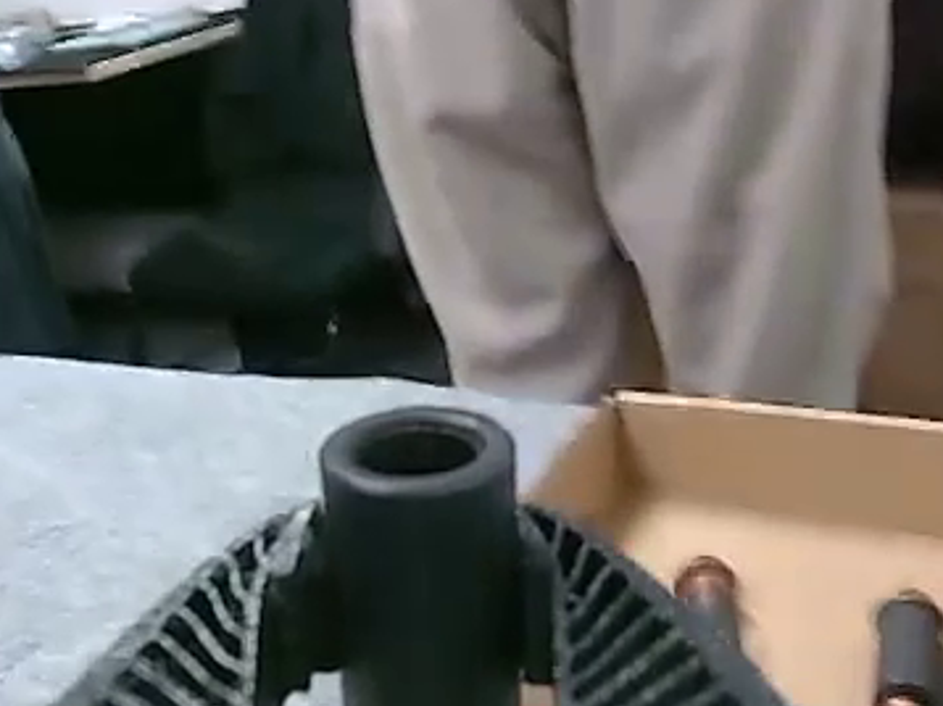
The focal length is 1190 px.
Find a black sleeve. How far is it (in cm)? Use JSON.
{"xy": [420, 604], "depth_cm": 12.3}
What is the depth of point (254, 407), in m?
0.566
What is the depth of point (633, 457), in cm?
43.8
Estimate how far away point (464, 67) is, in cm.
69.6
